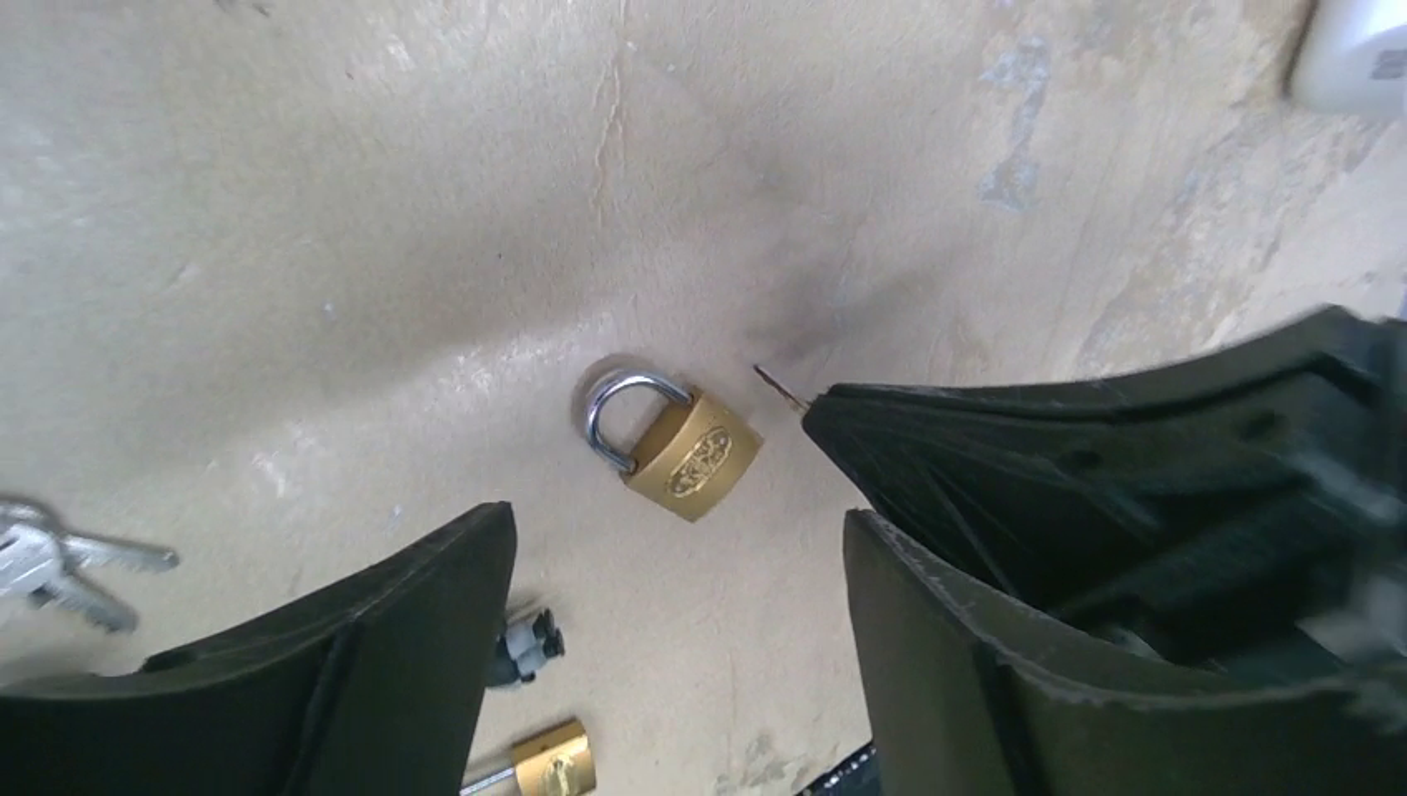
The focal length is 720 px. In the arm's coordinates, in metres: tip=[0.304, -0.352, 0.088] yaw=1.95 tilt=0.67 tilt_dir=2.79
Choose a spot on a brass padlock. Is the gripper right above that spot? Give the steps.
Brass padlock: pixel (686, 463)
Spot straight below the gripper: (571, 412)
Offset right in the image ≈ 0.031 m
Offset up in the image ≈ -0.019 m
Image right, in the arm's axes = (cos(yaw), sin(yaw)) = (cos(1.95), sin(1.95)) = (-0.370, 0.929)
Image up, in the arm's axes = (-sin(yaw), cos(yaw)) = (-0.929, -0.370)
Move = offset right × image right + offset up × image up = 0.031 × (-0.370, 0.929) + (-0.019) × (-0.929, -0.370) = (0.006, 0.036) m
Goal = tip + move = (0.304, -0.352) + (0.006, 0.036) = (0.310, -0.316) m
Distance to move = √(0.006² + 0.036²) = 0.036 m
Lined up (within 0.02 m)? 0.036 ≥ 0.02, so no
